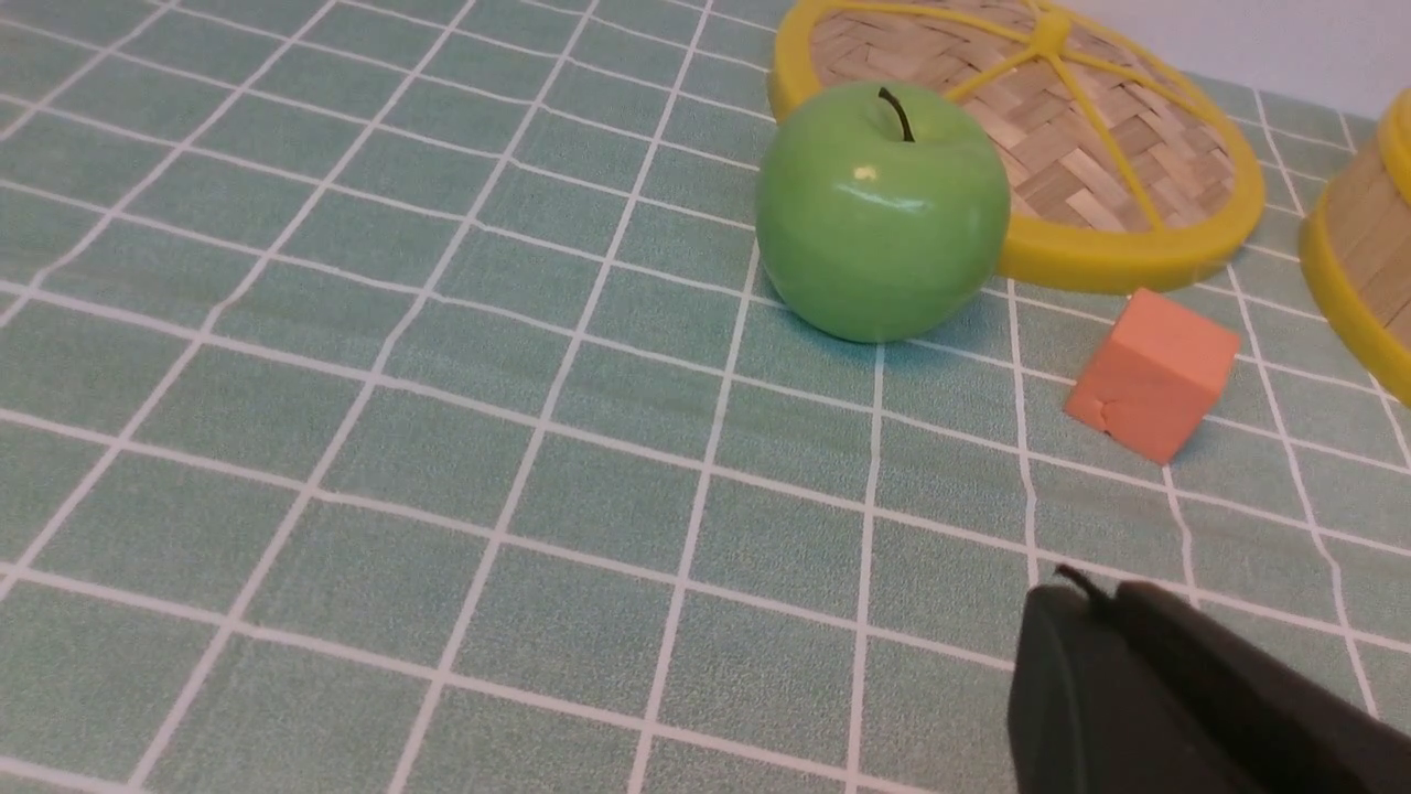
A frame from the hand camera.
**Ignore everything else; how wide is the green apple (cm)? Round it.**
8 cm

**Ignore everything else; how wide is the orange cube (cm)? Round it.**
4 cm

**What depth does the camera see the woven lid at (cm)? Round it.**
40 cm

